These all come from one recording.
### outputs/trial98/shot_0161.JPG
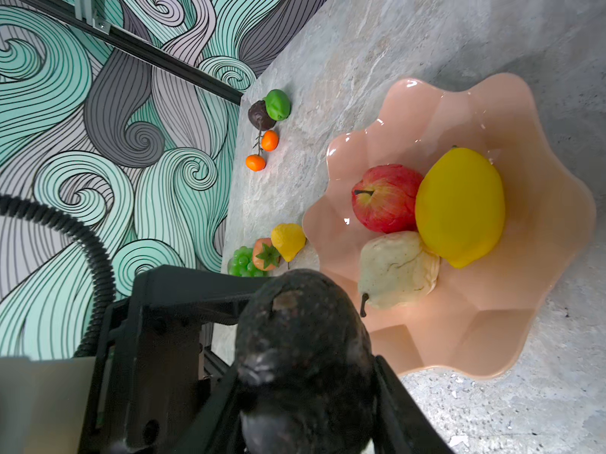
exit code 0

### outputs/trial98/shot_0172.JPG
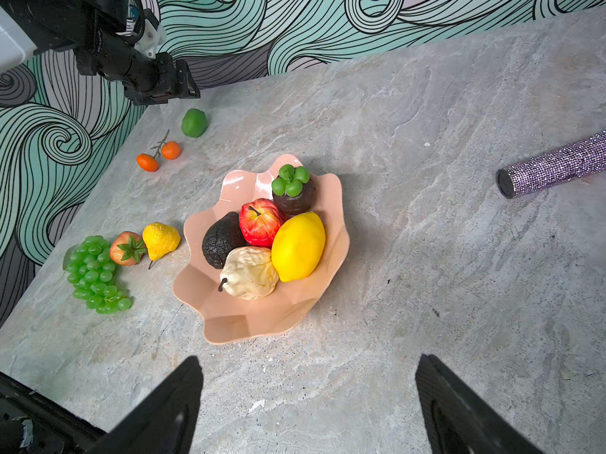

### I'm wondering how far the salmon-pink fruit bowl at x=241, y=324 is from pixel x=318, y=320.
I'd say 9.4 cm.

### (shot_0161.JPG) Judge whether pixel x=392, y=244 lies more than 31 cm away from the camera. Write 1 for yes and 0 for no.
0

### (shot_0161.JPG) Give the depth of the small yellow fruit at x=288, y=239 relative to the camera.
About 40.7 cm from the camera.

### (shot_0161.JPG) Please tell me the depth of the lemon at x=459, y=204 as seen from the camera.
Approximately 17.8 cm.

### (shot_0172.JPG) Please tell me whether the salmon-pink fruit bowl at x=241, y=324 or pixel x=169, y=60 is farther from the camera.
Pixel x=169, y=60 is the farther one.

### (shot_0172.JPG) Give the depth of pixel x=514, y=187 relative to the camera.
Depth: 28.4 cm.

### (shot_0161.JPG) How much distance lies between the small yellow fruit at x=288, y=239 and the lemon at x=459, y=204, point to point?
The distance is about 26.6 cm.

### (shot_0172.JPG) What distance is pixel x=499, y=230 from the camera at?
About 29.7 cm from the camera.

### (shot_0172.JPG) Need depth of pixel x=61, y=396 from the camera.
40.9 cm, roughly.

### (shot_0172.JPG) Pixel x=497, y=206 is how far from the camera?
I'd say 31.0 cm.

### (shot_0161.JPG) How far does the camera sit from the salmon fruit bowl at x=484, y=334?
17.6 cm, roughly.

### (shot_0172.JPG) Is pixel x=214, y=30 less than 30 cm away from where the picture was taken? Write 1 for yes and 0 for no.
0

